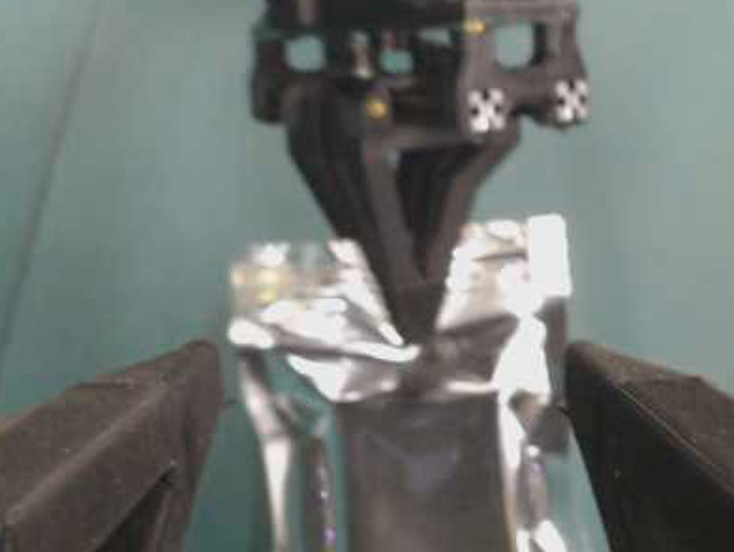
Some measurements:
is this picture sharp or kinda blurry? it's fairly blurry and soft, with some blown-out bright spots.
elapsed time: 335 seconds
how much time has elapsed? 335 seconds
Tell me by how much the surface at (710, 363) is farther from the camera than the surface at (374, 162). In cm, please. By about 10.8 centimetres.
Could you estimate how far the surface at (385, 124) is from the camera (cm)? 34.9 centimetres from the camera.
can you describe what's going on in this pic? a black robotic gripper at the top is pinching the edge of a shiny, crinkled silver package. two dark gripper fingers reach in from the lower left and right, on either side of the package. the background is a plain teal green.
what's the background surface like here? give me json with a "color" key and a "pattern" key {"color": "teal green", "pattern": "mostly plain"}
